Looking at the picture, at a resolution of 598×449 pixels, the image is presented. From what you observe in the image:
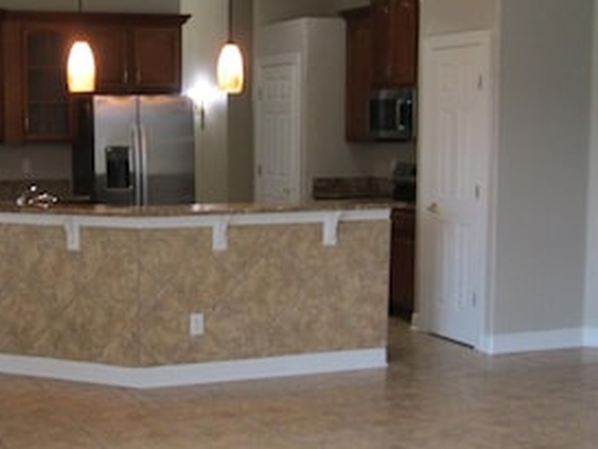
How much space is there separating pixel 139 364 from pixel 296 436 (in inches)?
48.7

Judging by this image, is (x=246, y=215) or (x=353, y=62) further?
(x=353, y=62)

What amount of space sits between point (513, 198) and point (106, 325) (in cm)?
275

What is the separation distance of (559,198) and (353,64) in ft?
7.98

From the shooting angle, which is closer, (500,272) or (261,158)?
(500,272)

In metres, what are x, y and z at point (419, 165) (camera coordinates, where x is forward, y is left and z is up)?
(7.90, -0.83, 0.41)

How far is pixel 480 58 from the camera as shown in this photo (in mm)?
7230

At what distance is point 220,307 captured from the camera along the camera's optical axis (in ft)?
20.3

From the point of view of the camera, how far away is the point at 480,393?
6.14 meters

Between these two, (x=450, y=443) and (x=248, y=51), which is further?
(x=248, y=51)

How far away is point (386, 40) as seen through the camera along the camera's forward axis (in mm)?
8464

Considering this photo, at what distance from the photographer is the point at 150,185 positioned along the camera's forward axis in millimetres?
8893

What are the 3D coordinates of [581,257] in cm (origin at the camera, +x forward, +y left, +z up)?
(747, -181, -22)

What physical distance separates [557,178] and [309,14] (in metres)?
3.57

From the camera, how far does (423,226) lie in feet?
25.8

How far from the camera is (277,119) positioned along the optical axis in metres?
9.70

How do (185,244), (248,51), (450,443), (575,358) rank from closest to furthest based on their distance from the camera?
(450,443)
(185,244)
(575,358)
(248,51)

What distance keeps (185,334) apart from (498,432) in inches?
70.0

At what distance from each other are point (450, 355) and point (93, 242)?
247 cm

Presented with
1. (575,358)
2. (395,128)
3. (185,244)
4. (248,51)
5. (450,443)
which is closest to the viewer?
(450,443)

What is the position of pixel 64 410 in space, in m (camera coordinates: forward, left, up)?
(5.44, 1.18, -0.94)

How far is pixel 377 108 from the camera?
349 inches

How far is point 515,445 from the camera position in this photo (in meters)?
5.14
